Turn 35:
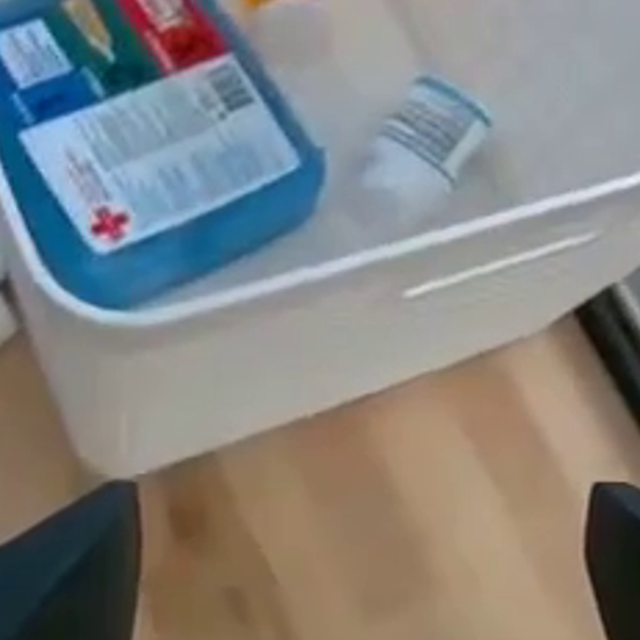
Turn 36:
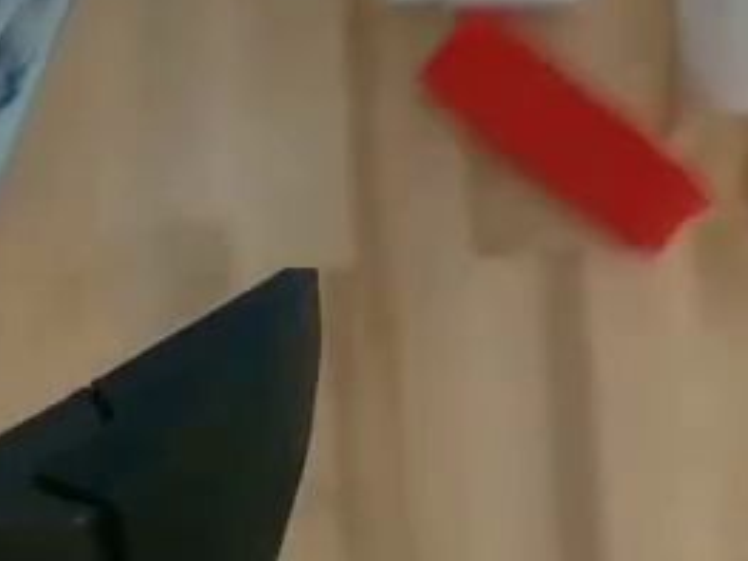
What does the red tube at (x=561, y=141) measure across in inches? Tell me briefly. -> About 1.4 inches.
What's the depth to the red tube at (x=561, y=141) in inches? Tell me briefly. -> The camera is 13.0 inches from the red tube at (x=561, y=141).
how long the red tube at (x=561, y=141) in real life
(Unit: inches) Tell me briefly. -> Estimated 4.2 inches.
